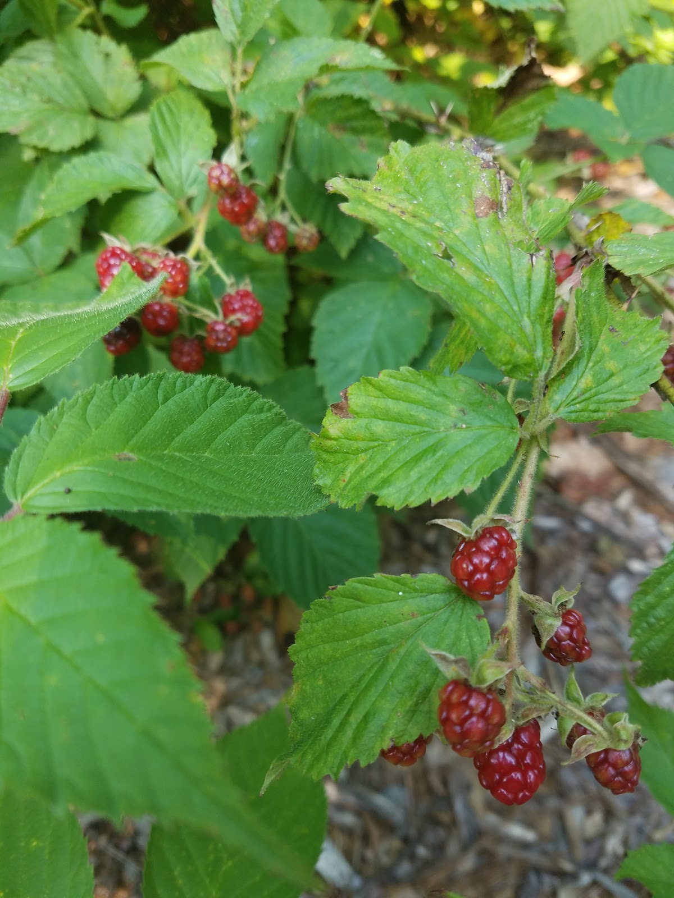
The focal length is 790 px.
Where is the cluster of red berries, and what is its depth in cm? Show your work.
Pixel: (247, 218)
Edge pixels: (206, 176), (311, 251)
Span in pixels = sqrt((311 - 206)^2 + (251 - 176)^2) = 129 px
True span ≈ 3.7 cm
Distance = focal length * true span / span in pixels = 790 * 3.7 / 129 = 22.7 cm
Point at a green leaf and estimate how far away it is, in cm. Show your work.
Pixel: (164, 453)
Edge pixels: (16, 450), (310, 453)
Span in pixels = sqrt((310 - 16)^2 + (453 - 450)^2) = 294 px
True span ≈ 5.4 cm
Distance = focal length * true span / span in pixels = 790 * 5.4 / 294 = 14.5 cm
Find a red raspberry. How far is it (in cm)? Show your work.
Pixel: (513, 766)
Edge pixels: (494, 797), (539, 725)
Span in pixels = sqrt((539 - 494)^2 + (797 - 725)^2) = 85 px
True span ≈ 1.5 cm
Distance = focal length * true span / span in pixels = 790 * 1.5 / 85 = 13.9 cm
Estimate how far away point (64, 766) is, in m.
0.10
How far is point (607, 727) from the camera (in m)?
0.15
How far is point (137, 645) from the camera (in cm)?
10.9
